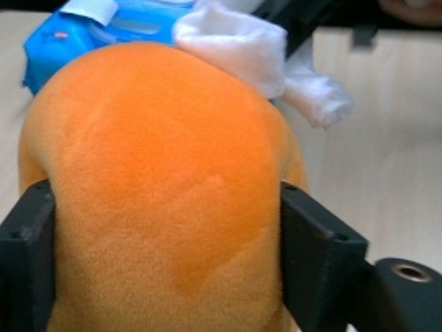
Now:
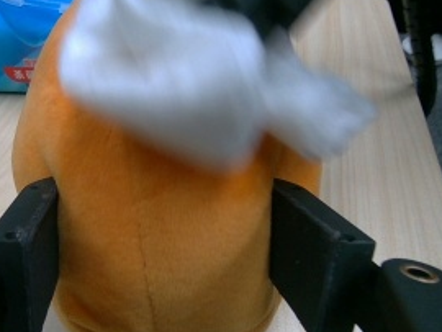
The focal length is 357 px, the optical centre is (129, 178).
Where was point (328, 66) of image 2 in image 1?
[400, 110]
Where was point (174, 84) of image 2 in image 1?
moved
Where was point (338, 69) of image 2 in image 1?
[411, 114]
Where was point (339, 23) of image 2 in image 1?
[413, 68]
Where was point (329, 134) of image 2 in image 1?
moved
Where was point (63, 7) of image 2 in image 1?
hidden
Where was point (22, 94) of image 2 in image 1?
hidden
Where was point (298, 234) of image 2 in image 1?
on the gripper
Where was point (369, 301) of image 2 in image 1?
on the gripper
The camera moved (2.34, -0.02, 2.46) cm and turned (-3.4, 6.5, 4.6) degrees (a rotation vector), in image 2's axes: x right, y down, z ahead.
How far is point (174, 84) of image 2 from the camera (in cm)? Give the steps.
Match in image 1: it moved, so can't triangulate
Depth: about 5.4 cm
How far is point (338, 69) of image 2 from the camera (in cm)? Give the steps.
Match in image 1: (411, 114)
Lens distortion: small
Without the rotation = (411, 114) rotated by (3.4, -6.5, -4.6) degrees = (347, 78)
Parallax in x = 347 - 338 = 9 px, too small to triangulate
Depth: about 27.1 cm
